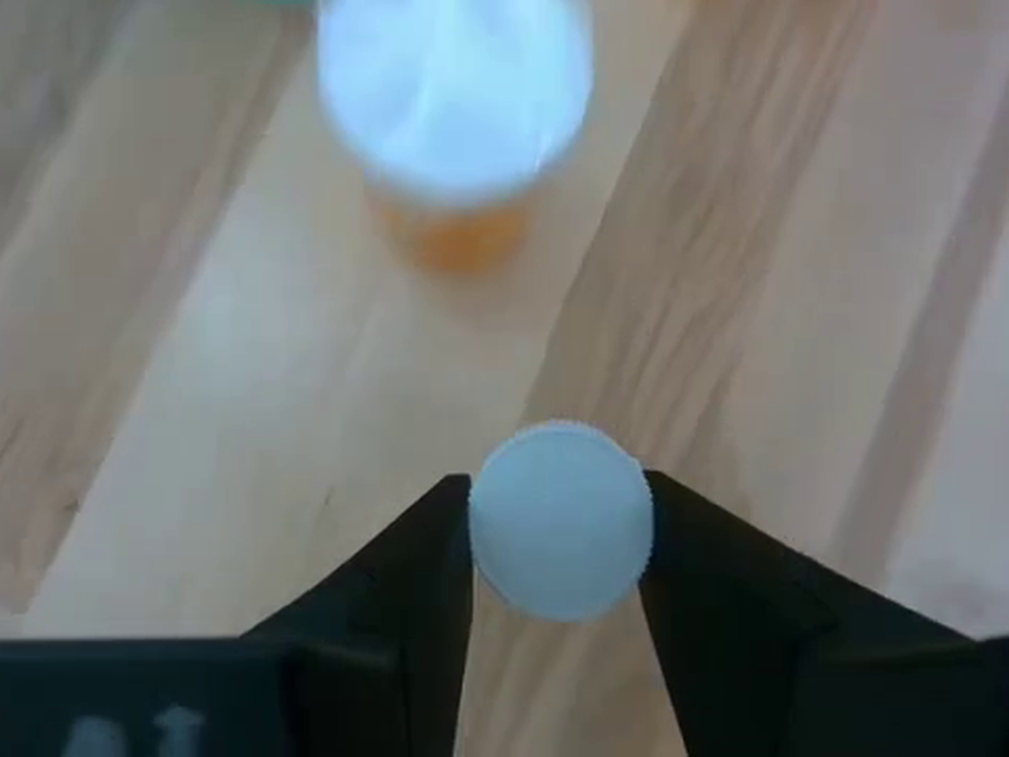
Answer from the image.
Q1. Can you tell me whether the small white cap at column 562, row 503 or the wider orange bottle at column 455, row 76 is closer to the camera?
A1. small white cap

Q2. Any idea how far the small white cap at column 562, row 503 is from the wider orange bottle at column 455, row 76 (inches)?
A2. 2.8

